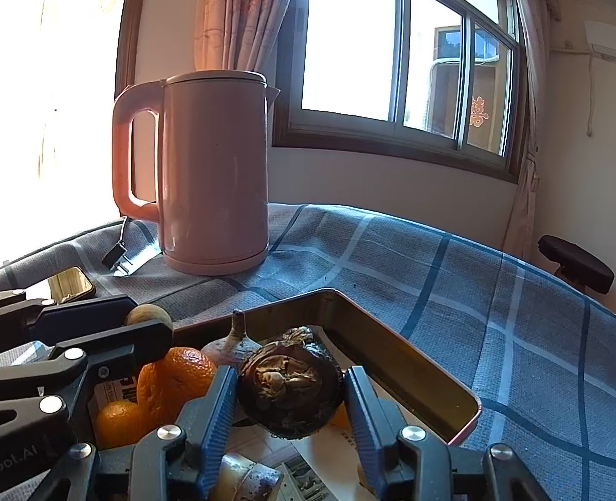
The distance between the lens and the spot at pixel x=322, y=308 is 24.4 cm.
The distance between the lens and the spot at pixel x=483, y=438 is 15.6 cm.
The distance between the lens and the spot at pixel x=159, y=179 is 32.5 cm.
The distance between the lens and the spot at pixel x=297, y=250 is 38.9 cm.
